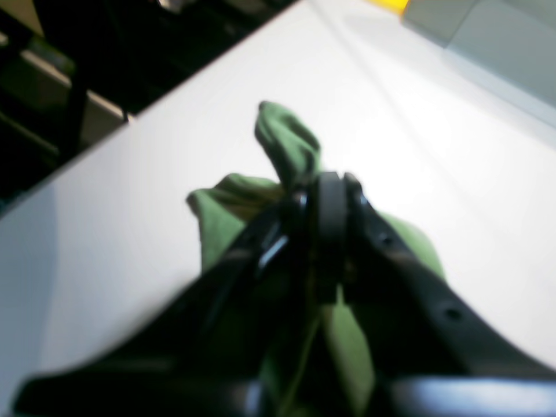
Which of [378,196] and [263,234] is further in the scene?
[378,196]

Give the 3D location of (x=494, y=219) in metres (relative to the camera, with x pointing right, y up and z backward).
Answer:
(0.276, -0.014, -0.368)

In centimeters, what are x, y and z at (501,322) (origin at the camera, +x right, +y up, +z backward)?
(23.2, -11.9, -29.7)

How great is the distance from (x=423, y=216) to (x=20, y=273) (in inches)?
15.23

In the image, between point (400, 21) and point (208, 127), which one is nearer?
point (208, 127)

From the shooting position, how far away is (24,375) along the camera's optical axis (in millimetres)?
240

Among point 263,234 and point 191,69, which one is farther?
point 191,69

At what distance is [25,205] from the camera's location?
0.993 feet

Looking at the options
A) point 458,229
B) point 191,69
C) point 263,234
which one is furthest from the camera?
point 191,69

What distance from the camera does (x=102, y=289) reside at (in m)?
0.276

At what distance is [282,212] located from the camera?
100mm

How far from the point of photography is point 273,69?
0.447m

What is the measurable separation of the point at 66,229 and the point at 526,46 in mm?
699

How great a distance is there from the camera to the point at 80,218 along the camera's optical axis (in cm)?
30.5

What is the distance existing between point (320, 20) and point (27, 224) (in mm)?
498

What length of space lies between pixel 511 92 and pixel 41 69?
1.186m

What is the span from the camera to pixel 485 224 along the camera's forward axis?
14.25 inches

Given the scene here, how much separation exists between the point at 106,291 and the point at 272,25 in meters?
0.437

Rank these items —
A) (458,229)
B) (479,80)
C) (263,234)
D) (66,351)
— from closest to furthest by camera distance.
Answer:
(263,234) → (66,351) → (458,229) → (479,80)

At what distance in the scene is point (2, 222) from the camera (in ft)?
0.961

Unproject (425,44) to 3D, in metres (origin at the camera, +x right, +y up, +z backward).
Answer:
(0.274, 0.304, -0.552)

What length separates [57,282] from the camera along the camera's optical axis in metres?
0.275

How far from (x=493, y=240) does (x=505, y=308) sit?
84 mm
